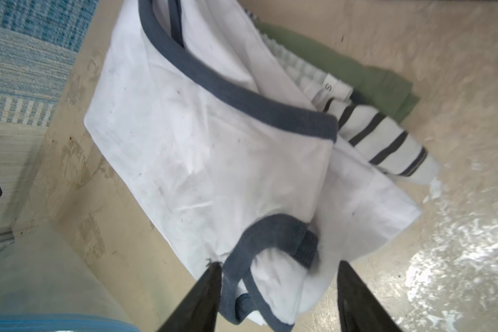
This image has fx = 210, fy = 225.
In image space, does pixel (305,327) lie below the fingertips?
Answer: Yes.
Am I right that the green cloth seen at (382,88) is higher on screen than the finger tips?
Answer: Yes.
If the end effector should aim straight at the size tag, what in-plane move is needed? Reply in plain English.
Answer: The sideways and vertical offset from the gripper's axis to the size tag is 0.041 metres to the right and 0.061 metres up.
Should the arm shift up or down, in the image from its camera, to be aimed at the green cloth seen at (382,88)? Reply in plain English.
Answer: Going by the hand-eye camera, the hand must shift toward the green cloth up.
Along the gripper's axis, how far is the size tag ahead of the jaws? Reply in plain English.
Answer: Moving straight along its axis, the tool tip reaches the level of the size tag after 0.097 metres.
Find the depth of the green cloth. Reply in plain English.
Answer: The camera is separated from the green cloth by 0.158 metres.
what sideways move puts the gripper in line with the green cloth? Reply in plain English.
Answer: The lateral offset of the green cloth from the gripper fingertips is 0.077 metres to the right.
